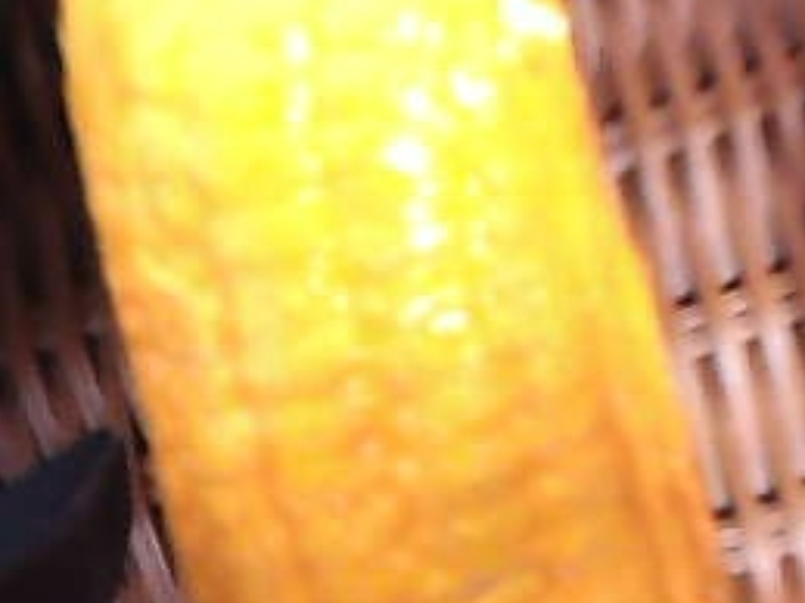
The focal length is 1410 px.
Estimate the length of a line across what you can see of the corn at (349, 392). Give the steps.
Actual size ≈ 4.5 cm
Endpoints: (152, 450), (656, 304)
Size in the image = sqrt((656 - 152)^2 + (450 - 304)^2) = 525 px
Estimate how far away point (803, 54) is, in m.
0.160
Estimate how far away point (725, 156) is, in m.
0.160
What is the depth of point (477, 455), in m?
0.110
